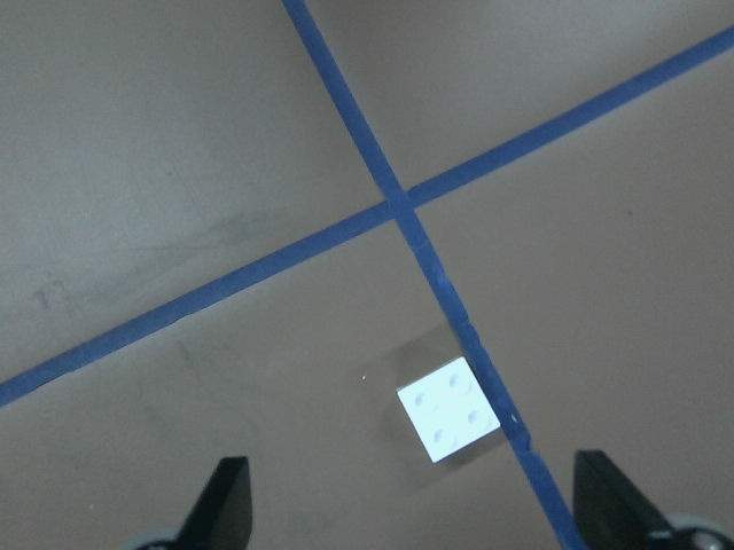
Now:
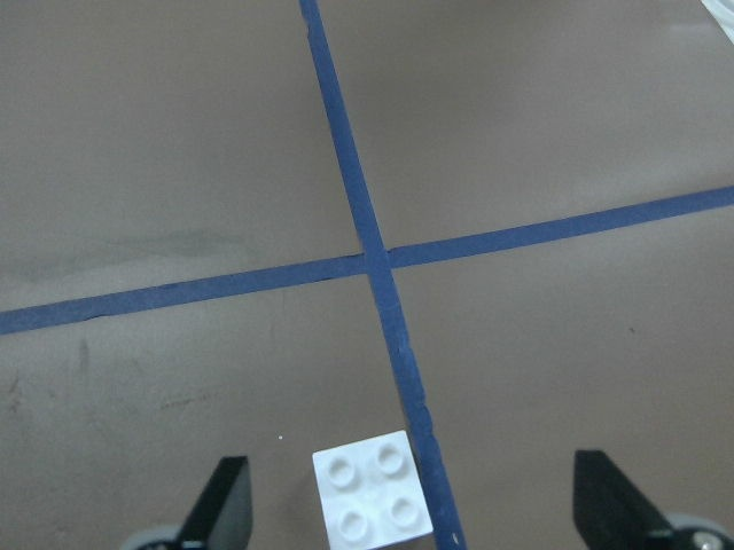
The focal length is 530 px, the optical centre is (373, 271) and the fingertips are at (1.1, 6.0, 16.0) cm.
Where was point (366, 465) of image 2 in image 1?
[441, 393]
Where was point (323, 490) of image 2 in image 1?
[414, 419]
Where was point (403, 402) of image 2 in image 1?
[452, 327]
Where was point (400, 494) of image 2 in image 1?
[472, 408]
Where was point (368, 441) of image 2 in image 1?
[438, 373]
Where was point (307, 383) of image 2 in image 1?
[372, 330]
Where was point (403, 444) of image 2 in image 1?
[465, 369]
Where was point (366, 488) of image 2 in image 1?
[445, 410]
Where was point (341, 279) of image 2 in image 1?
[373, 230]
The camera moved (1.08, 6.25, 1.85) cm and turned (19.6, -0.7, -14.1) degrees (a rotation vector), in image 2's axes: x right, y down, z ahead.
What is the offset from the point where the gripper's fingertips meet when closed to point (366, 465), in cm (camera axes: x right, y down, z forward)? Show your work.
Match in image 1: (441, 393)
Lens distortion: small
Corrected for the turn = (441, 393) rotated by (-19.6, 0.7, 14.1) degrees = (397, 625)
Disparity in y = 625 - 465 = 160 px
Pixels from centre = 625 - 271 = 354 px
Depth = (focal length * move down - pixels from centre * move ahead) / disparity = (530 * 6.25 - 354 * 1.85) / 160 = (3312.5 - 654.9) / 160 = 2657.6 / 160 = 16.6 cm
Right of the camera = (x - centre x) * depth / focal length = (366 - 373) * 16.6 / 530 = -0.2 cm
Down from the camera = (y - centre y) * depth / focal length = (465 - 271) * 16.6 / 530 = 6.1 cm
From the fingertips = (right, down, depth) - fingertips = (-0.2, 6.1, 16.6) - (1.1, 6.0, 16.0) = (-1.3, 0.1, 0.6) cm
Is that point where the fingertips would close? maybe
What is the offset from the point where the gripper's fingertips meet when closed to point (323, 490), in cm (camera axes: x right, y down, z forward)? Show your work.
Match in image 1: (414, 419)
Lens distortion: small
Corrected for the turn = (414, 419) rotated by (-19.6, 0.7, 14.1) degrees = (359, 651)
Disparity in y = 651 - 490 = 161 px
Pixels from centre = 651 - 271 = 380 px
Depth = (focal length * move down - pixels from centre * move ahead) / disparity = (530 * 6.25 - 380 * 1.85) / 161 = (3312.5 - 703) / 161 = 2609.5 / 161 = 16.2 cm
Right of the camera = (x - centre x) * depth / focal length = (323 - 373) * 16.2 / 530 = -1.5 cm
Down from the camera = (y - centre y) * depth / focal length = (490 - 271) * 16.2 / 530 = 6.7 cm
From the fingertips = (right, down, depth) - fingertips = (-1.5, 6.7, 16.2) - (1.1, 6.0, 16.0) = (-2.6, 0.7, 0.2) cm
Is that point where the fingertips would close? maybe
